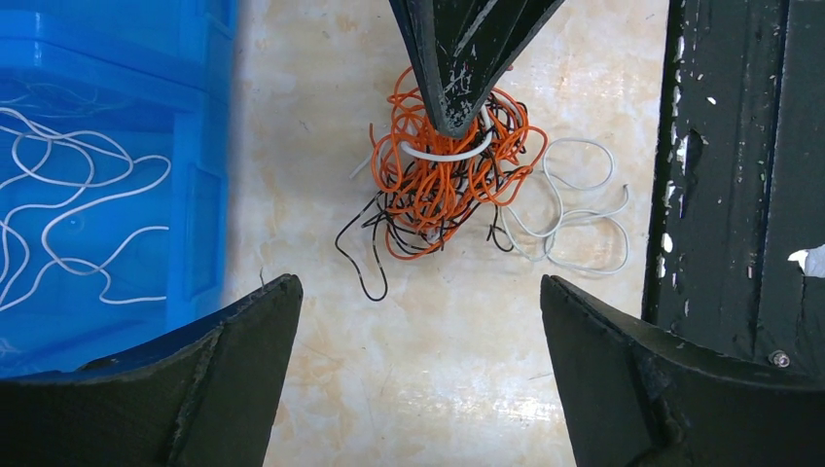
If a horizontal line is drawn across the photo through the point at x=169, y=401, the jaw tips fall above it.
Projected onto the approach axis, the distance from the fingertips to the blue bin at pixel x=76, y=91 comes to 9.5 cm.
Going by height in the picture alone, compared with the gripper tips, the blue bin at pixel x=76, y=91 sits higher.
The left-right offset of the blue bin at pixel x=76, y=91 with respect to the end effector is 16.2 cm left.
